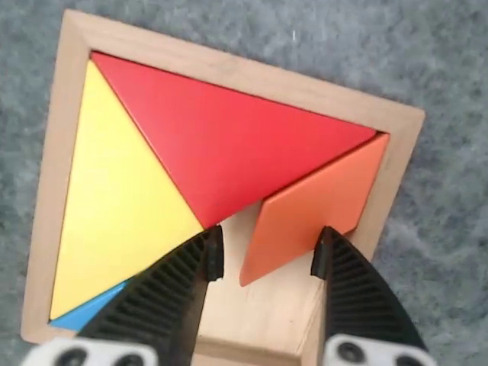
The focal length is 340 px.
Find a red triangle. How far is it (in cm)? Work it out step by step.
Pixel: (229, 146)
Endpoints: (198, 219), (234, 91)
Size in the image = √((234 − 198)² + (219 − 91)²) = 133 px
Physical size ≈ 4.5 cm
Distance = focal length × physical size ÷ size in the image = 340 × 4.5 ÷ 133 = 11.5 cm
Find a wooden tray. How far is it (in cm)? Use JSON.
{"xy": [229, 72], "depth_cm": 11.0}
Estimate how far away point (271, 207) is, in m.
0.120
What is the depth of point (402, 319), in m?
0.085
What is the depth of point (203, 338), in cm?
14.2
